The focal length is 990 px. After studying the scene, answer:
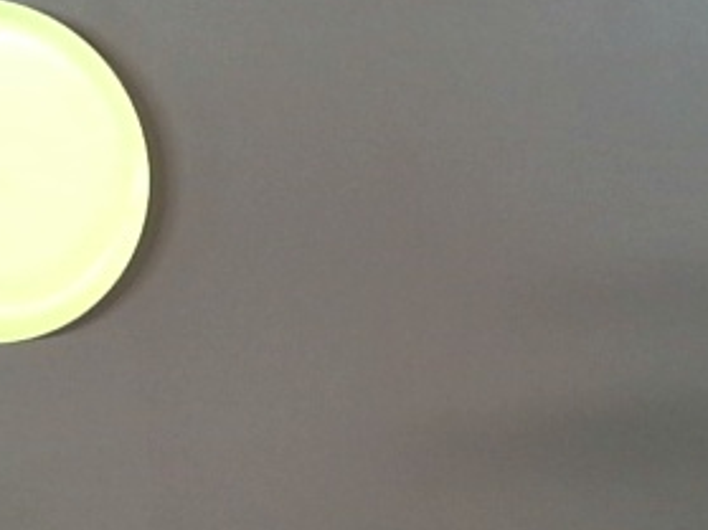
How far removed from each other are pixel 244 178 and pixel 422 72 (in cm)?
11.2

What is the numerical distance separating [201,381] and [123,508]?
9.3cm

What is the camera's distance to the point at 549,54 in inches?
21.48

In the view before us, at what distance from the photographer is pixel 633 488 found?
0.59 metres

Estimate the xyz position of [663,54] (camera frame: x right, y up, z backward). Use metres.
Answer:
(0.163, 0.111, -0.549)

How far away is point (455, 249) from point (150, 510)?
236mm

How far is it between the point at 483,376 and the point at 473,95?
0.518 ft

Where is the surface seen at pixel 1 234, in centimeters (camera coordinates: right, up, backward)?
(-19.9, 1.8, -53.8)

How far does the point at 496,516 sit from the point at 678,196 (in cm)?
20.9

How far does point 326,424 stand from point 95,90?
0.752 feet

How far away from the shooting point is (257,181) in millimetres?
547

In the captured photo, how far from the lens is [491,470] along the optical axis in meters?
0.58

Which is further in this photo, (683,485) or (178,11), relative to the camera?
(683,485)

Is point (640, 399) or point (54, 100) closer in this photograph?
point (54, 100)

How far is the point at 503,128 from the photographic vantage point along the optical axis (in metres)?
0.55

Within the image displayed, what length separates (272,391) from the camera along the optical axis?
1.857ft

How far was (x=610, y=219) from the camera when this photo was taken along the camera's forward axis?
56.2 centimetres

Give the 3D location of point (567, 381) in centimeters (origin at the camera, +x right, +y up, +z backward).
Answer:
(12.1, -6.8, -57.5)

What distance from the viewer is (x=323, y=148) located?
546 millimetres

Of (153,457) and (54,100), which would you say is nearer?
(54,100)

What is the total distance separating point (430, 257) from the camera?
55.9 cm
